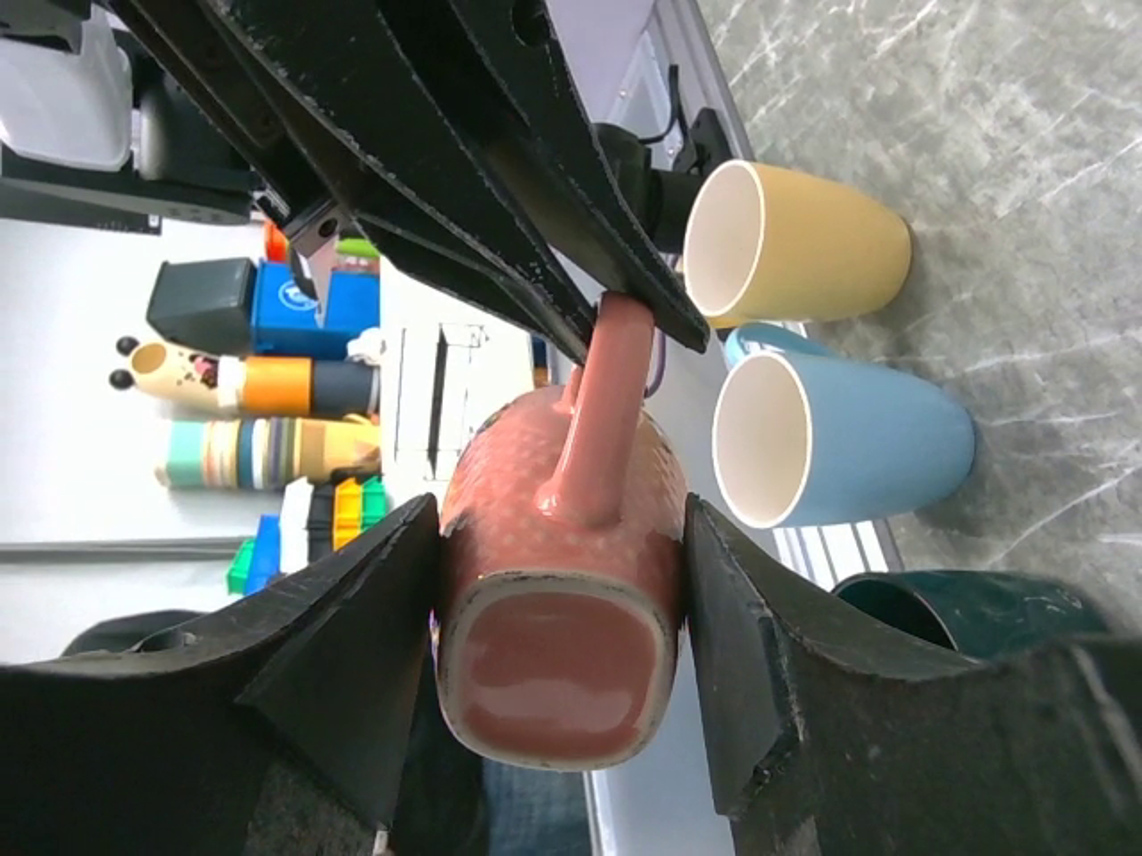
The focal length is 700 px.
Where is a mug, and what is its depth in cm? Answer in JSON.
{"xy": [827, 441], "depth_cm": 29.2}
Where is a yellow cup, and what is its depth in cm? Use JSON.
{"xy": [787, 245], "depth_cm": 33.8}
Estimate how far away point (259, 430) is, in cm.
251.9
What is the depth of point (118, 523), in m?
2.418
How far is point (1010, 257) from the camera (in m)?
0.319
